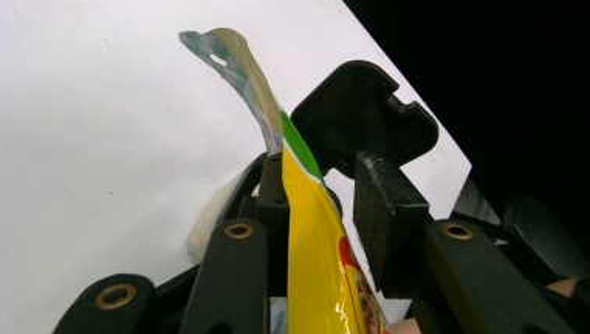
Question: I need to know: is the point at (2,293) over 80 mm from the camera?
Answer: yes

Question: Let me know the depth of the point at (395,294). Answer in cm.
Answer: 8.3 cm

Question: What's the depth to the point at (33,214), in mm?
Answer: 208 mm

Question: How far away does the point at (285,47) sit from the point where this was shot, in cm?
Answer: 37.5 cm

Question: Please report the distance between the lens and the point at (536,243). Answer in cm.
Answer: 37.2 cm

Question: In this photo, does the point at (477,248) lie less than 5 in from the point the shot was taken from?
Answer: yes

